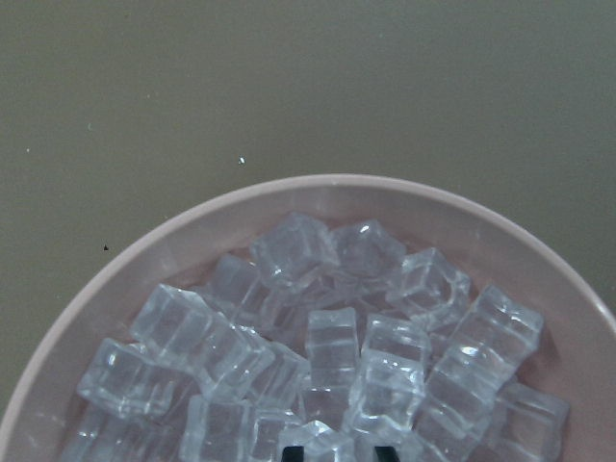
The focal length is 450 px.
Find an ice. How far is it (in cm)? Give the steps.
Pixel: (332, 348)
Endpoints: (332, 310), (332, 386)
Apparent size = 386 − 310 = 76 px
Actual size ≈ 3.0 cm
Distance = focal length × actual size / apparent size = 450 × 3.0 / 76 = 17.8 cm
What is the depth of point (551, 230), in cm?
24.1
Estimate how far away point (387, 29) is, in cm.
24.8
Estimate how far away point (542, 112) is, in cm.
24.8
